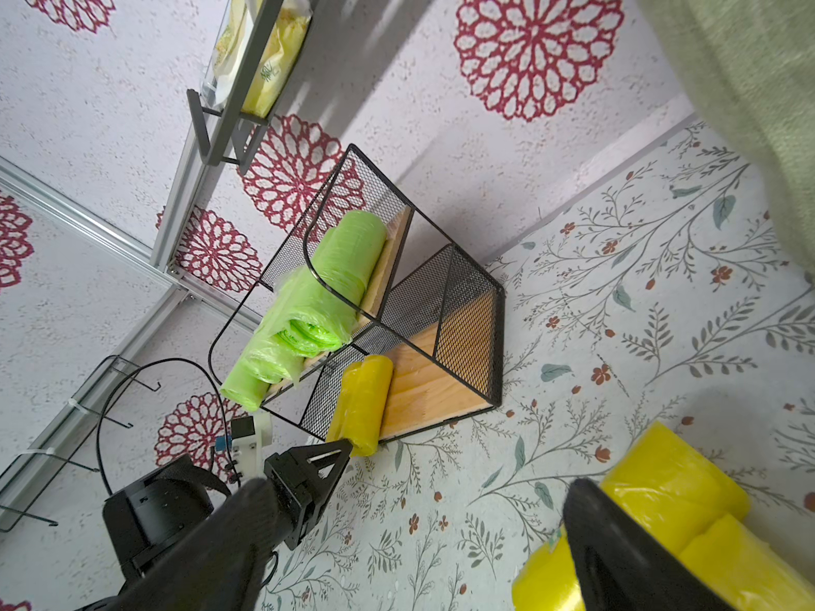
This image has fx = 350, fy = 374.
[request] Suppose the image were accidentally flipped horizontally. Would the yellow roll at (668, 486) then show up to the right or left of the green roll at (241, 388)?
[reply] Left
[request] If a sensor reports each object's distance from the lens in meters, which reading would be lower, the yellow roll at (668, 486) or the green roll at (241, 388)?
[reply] The yellow roll
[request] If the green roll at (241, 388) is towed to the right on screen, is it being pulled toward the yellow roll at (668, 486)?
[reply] Yes
